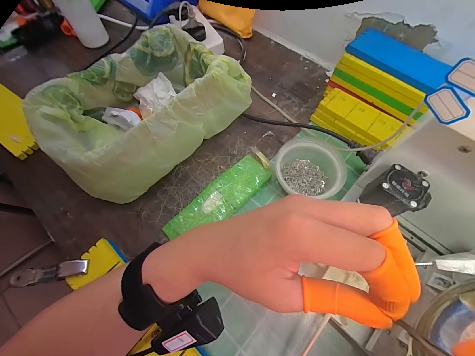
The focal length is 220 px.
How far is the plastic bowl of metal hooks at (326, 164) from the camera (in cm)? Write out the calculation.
Edge pixels: (274, 167), (346, 167)
True size parallel to the image plane ≈ 11.1 cm
Apparent size = 346 − 274 = 72 px
Distance = focal length × true size / apparent size = 220 × 11.1 / 72 = 33.9 cm
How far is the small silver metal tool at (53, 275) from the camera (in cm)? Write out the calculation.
Edge pixels: (9, 281), (87, 265)
True size parallel to the image plane ≈ 10.7 cm
Apparent size = √((87 − 9)² + (281 − 265)²) = 80 px
Distance = focal length × true size / apparent size = 220 × 10.7 / 80 = 29.4 cm
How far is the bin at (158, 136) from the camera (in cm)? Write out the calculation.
Edge pixels: (74, 182), (231, 57)
True size parallel to the image plane ≈ 32.0 cm
Apparent size = √((231 − 74)² + (182 − 57)²) = 201 px
Distance = focal length × true size / apparent size = 220 × 32.0 / 201 = 35.0 cm
